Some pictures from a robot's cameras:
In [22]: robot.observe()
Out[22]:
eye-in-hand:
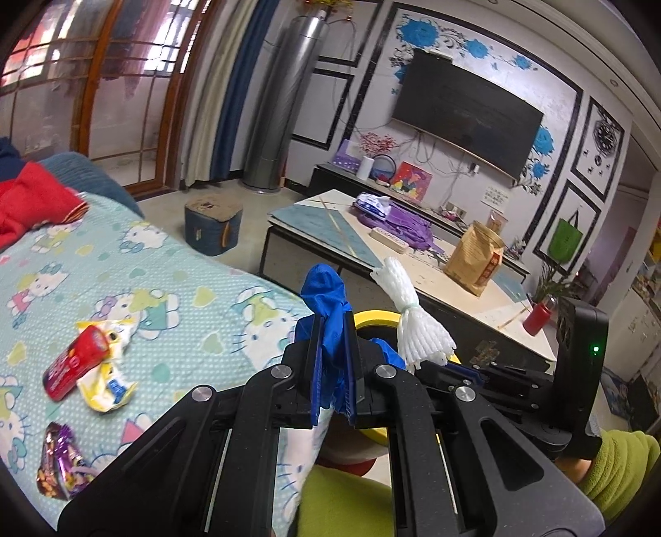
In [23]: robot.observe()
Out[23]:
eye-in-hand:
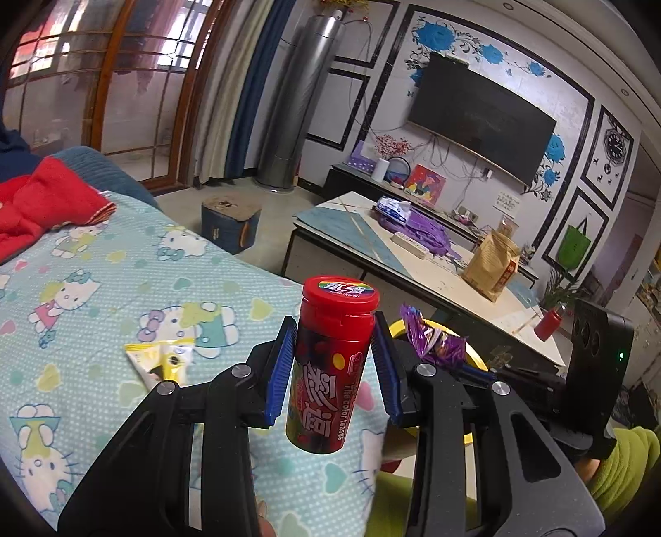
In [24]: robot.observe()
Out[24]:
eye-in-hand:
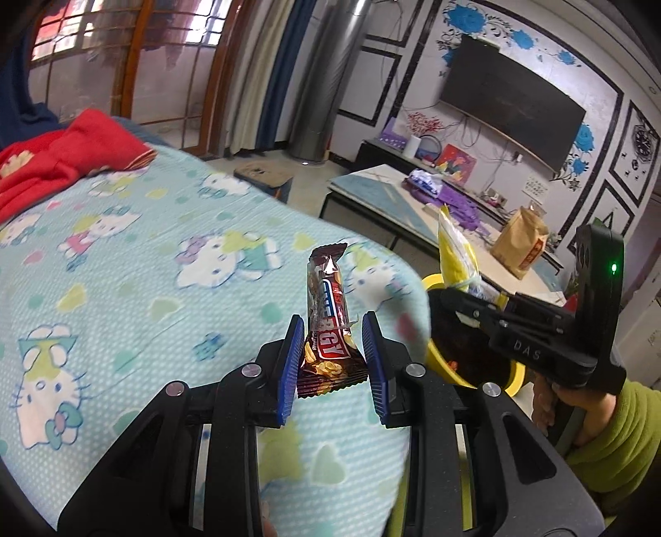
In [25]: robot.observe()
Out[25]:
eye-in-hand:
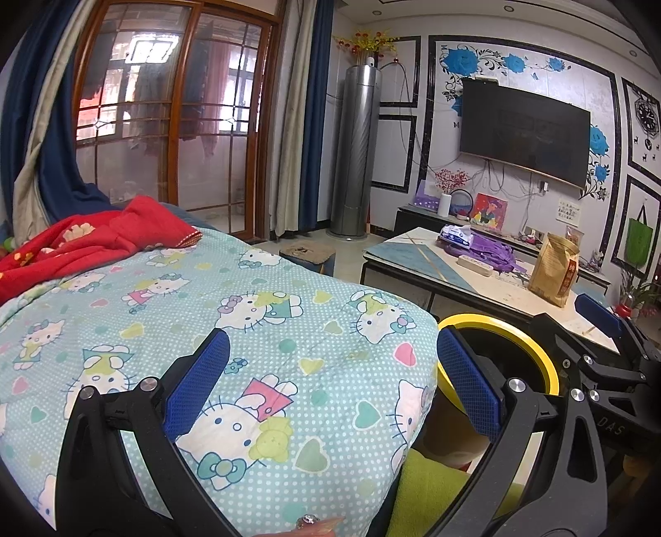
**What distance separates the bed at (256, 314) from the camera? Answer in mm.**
Around 332mm.

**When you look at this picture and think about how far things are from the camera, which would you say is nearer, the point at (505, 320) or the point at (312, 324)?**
The point at (312, 324), it seems.

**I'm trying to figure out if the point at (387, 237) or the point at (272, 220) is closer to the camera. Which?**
The nearer one is the point at (272, 220).

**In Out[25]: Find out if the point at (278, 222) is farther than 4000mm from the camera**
No.

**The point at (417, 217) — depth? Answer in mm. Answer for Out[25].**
1981mm, roughly.

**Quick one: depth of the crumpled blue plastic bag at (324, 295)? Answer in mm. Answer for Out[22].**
Roughly 125mm.

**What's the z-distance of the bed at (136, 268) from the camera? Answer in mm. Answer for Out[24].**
Roughly 204mm from the viewpoint.

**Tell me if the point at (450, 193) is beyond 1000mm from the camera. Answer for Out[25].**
Yes.

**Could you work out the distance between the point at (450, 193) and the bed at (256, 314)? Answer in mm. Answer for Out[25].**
About 2244mm apart.

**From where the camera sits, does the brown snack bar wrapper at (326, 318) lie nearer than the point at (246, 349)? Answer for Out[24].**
Yes.

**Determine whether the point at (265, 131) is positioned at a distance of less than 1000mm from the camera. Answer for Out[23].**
No.

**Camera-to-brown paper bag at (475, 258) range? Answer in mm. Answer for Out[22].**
846mm from the camera.

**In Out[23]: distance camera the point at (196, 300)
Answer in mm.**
About 284mm.

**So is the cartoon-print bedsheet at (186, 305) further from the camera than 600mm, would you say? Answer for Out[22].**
No.

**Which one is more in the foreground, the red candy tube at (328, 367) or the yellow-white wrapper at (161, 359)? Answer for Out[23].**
The nearer one is the red candy tube.

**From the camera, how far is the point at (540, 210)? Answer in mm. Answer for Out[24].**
1660mm, roughly.

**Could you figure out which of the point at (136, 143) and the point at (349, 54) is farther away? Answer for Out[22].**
Looks like the point at (349, 54).

